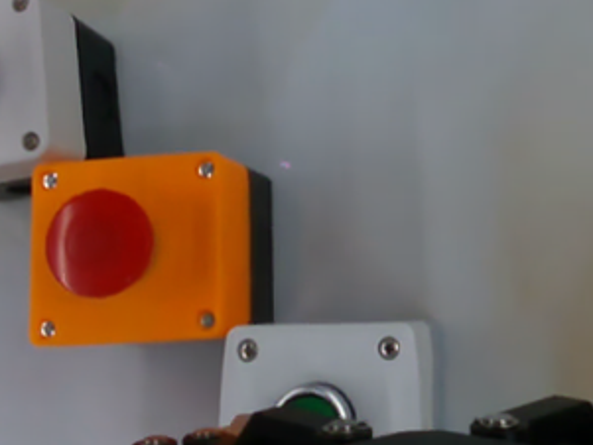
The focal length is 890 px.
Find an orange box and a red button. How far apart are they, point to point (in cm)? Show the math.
Orange box: at (150, 239), depth ~ 32.9 cm
Red button: at (101, 229), depth ~ 32.9 cm
Difference across the image ~ 1.9 cm
Depth difference = 32.9 - 32.9 = 0.0 cm
Distance = sqrt(difference across the image**2 + depth difference**2) = sqrt(1.9**2 + 0.0**2) = 1.9 cm
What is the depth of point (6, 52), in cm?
36.5
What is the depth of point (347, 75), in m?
0.414
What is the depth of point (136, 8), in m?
0.436
